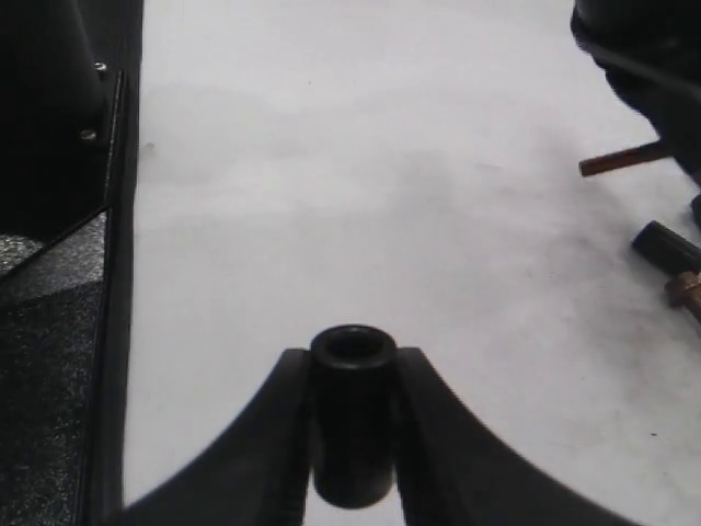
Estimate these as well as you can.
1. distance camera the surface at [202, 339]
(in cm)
24.3
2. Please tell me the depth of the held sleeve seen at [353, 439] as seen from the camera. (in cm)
10.8
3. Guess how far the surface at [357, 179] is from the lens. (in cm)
32.0
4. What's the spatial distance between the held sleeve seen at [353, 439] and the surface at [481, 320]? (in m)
0.164
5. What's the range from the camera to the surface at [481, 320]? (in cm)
25.9
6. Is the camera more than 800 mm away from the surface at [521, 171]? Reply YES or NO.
NO
